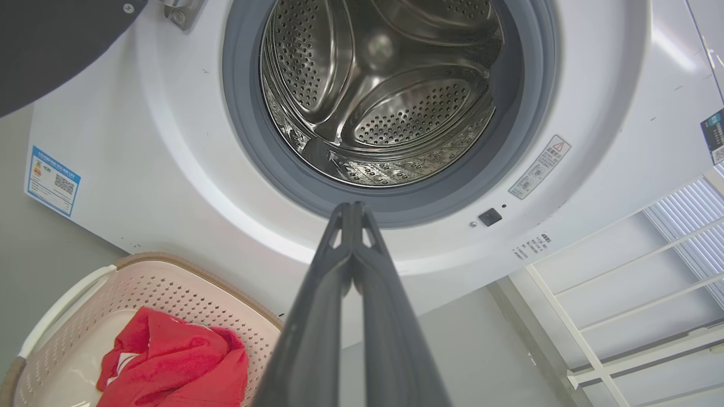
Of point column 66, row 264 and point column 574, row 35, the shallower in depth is point column 574, row 35.
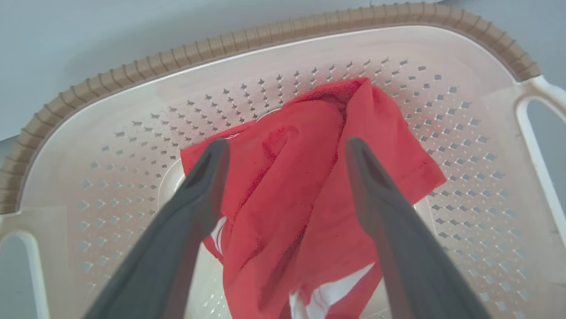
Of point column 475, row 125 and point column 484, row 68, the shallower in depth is point column 484, row 68.
